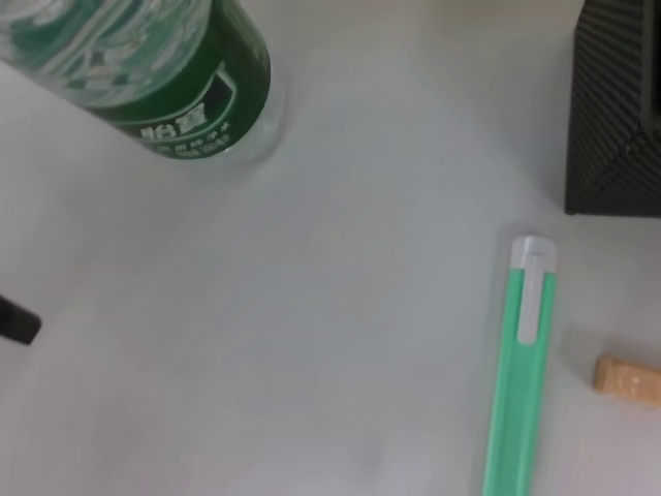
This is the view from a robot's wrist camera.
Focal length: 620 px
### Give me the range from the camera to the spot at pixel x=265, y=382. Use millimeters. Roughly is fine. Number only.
237

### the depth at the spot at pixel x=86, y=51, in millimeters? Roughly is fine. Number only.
149

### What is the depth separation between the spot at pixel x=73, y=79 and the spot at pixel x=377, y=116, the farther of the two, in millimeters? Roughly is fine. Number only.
87

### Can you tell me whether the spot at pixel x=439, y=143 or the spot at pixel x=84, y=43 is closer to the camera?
spot at pixel x=84, y=43

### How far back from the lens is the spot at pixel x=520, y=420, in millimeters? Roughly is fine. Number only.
212

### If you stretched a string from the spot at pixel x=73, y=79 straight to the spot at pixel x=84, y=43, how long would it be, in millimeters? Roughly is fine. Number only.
13

